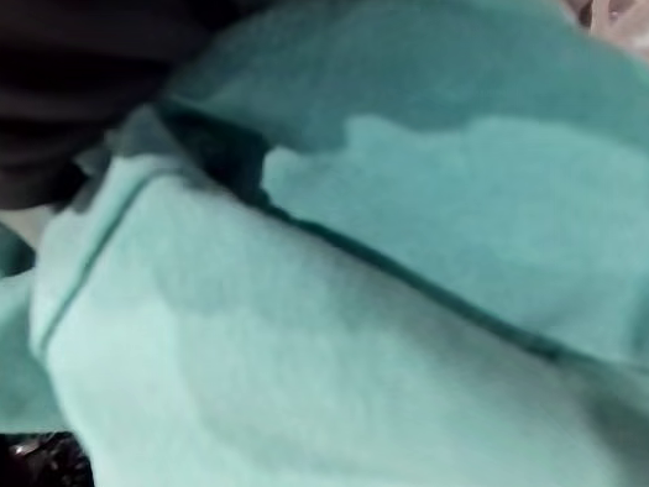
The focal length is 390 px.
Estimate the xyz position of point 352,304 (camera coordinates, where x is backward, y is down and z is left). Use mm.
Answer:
(-63, 10, -5)

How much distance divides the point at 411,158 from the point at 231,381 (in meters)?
0.052

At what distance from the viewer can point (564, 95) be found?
71mm

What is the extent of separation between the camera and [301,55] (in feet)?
0.241

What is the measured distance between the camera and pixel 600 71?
71 millimetres

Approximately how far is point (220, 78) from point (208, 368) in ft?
0.177

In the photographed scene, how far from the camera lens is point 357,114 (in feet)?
0.240

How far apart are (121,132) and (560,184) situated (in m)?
0.082

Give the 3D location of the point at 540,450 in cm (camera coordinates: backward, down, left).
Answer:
(-5.5, 2.8, -2.9)

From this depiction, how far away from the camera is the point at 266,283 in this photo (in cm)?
6.6

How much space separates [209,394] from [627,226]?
0.250 feet

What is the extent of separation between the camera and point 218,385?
66 mm

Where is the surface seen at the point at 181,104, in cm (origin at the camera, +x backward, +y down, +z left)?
(-7.4, -2.7, 2.8)

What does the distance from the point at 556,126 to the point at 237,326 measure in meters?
0.065

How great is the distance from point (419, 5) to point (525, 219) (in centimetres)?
4.4

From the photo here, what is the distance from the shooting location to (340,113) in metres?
0.073

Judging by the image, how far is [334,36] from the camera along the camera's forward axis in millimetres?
74

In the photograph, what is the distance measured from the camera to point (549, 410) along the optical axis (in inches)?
2.30
